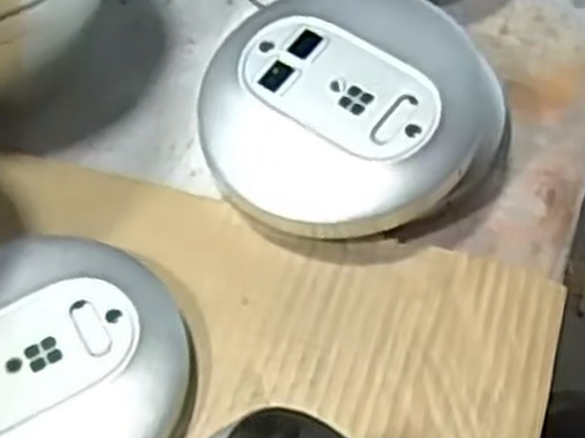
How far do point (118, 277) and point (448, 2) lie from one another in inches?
10.10

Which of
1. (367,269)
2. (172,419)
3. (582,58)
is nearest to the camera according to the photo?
(172,419)

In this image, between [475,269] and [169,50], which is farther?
[169,50]

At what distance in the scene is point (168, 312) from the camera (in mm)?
421

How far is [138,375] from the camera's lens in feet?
1.303

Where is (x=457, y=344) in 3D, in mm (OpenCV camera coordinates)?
(72, 55, 415)

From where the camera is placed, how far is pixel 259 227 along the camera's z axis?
0.457 m

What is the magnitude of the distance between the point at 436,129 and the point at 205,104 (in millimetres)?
111

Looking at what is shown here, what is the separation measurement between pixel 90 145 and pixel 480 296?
0.216 metres

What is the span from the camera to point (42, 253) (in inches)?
17.20

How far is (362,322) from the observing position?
42.7 cm

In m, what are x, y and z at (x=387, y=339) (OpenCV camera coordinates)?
(0.043, 0.054, 0.421)

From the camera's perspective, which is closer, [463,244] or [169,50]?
[463,244]

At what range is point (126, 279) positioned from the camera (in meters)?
0.427

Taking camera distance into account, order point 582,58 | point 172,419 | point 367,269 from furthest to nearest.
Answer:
point 582,58
point 367,269
point 172,419

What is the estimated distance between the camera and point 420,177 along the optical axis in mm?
421

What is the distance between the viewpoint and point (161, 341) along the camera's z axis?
0.411 m

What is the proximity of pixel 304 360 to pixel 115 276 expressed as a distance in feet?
0.298

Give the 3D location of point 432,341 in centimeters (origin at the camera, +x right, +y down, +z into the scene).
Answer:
(6.2, 5.4, 41.7)

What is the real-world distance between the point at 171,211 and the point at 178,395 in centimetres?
10.3

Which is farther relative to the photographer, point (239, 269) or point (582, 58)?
point (582, 58)

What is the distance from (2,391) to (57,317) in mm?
38

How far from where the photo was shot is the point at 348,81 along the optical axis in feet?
1.462
